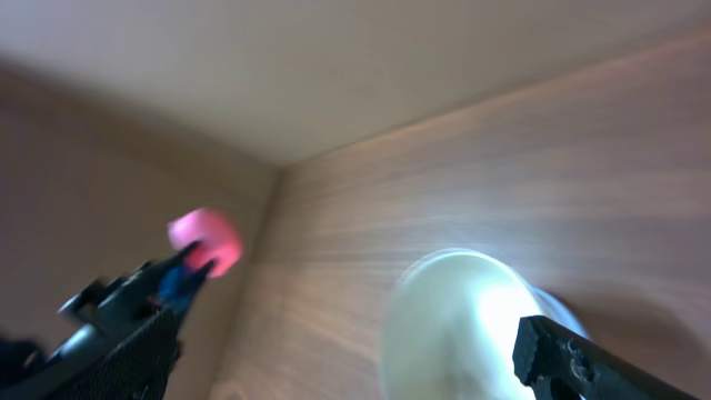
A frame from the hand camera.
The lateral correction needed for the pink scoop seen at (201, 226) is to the left.
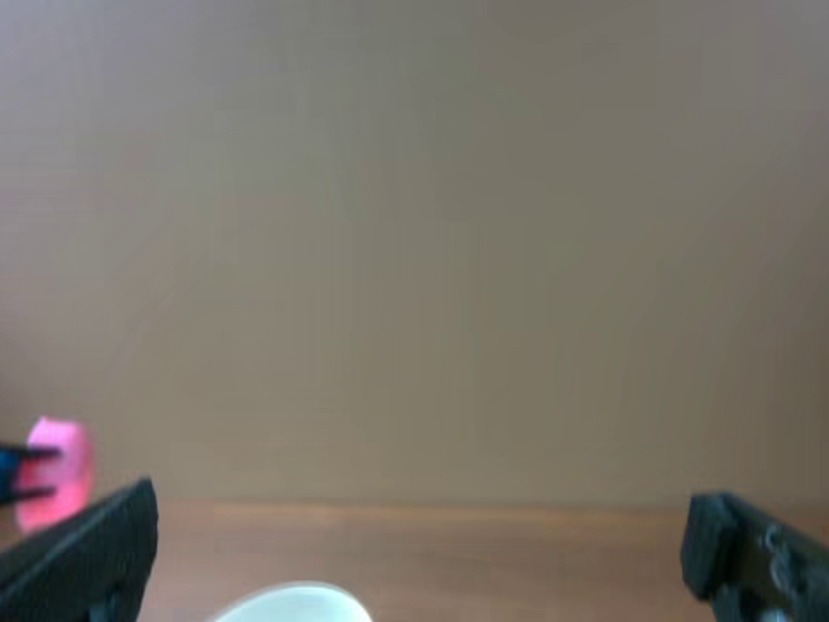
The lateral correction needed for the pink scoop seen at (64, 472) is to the left.
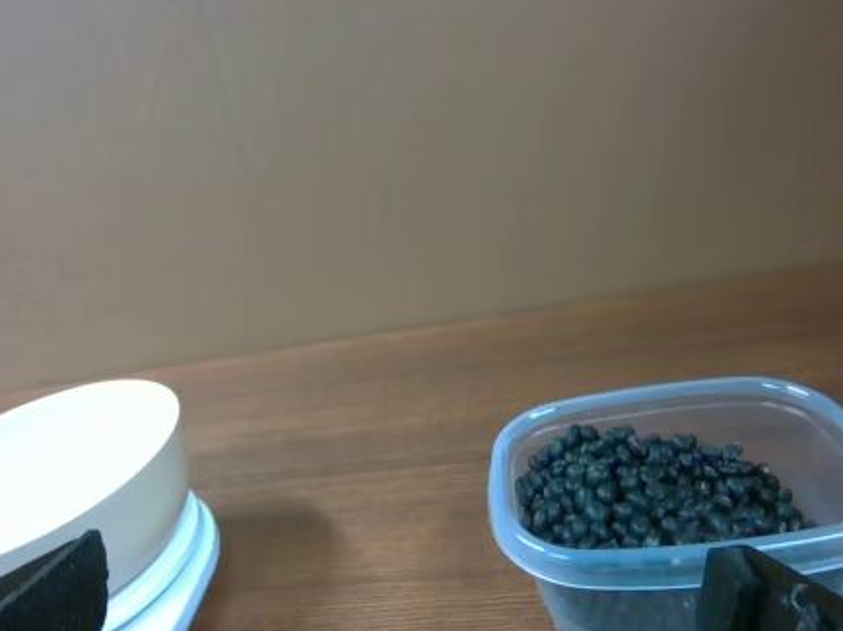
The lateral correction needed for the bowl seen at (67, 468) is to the left.
